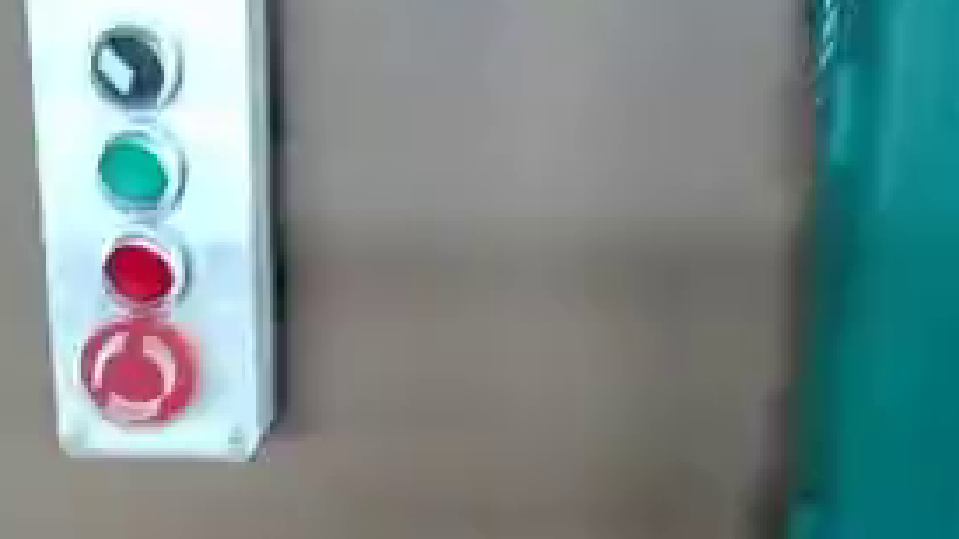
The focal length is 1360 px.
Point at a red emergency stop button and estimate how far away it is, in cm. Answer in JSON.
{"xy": [138, 362], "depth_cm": 45.6}
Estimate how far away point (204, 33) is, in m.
0.435
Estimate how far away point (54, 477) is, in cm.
55.6
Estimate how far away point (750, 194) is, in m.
0.517
